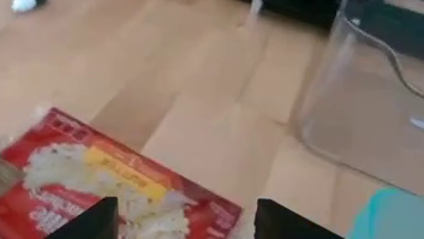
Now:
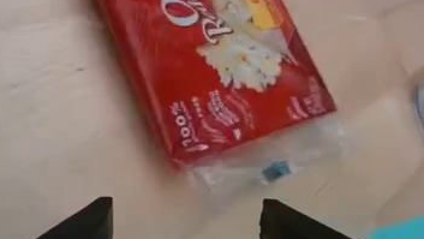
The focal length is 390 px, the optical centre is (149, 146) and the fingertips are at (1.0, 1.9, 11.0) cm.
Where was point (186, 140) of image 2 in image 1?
out of view
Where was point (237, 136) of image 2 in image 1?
out of view
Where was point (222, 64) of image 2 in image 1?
out of view
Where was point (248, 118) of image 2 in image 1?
out of view
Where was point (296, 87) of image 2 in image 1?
[205, 219]
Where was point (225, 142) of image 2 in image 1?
out of view
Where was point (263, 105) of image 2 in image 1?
out of view
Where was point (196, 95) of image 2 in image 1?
out of view
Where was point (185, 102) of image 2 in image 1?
out of view
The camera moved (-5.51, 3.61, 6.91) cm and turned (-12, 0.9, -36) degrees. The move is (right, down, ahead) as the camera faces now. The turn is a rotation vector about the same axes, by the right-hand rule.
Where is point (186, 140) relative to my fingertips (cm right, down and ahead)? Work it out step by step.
Match in image 1: out of view, so can't triangulate
Depth by eye ≈ 13.9 cm
Right of the camera = (x - centre x) * depth / focal length = (186 - 149) * 13.9 / 390 = 1.3 cm
Down from the camera = (y - centre y) * depth / focal length = (140 - 146) * 13.9 / 390 = -0.2 cm
Offset = (right, down, depth) - fingertips = (1.3, -0.2, 13.9) - (1.0, 1.9, 11.0) = (0.3, -2.1, 2.9) cm
If I closed now, would that point be between the fingertips? no
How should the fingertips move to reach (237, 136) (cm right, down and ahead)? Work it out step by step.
Match in image 1: out of view, so can't triangulate
Depth by eye ≈ 15.0 cm
Right of the camera = (x - centre x) * depth / focal length = (237 - 149) * 15.0 / 390 = 3.4 cm
Down from the camera = (y - centre y) * depth / focal length = (136 - 146) * 15.0 / 390 = -0.4 cm
Offset = (right, down, depth) - fingertips = (3.4, -0.4, 15.0) - (1.0, 1.9, 11.0) = (2.4, -2.3, 4.0) cm
If I closed now, would that point be between the fingertips? no
